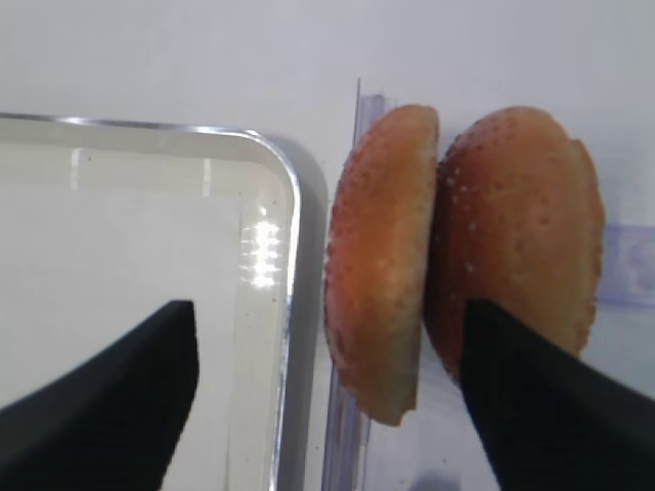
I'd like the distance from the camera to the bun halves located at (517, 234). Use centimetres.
12.2 cm.
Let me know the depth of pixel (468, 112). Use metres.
0.214 m or so.
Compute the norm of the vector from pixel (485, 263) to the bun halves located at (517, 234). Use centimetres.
It comes to 1.1 cm.
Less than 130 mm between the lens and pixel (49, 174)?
no
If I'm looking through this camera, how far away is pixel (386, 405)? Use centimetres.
Around 12.1 cm.
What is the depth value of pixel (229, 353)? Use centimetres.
That's 22.6 cm.
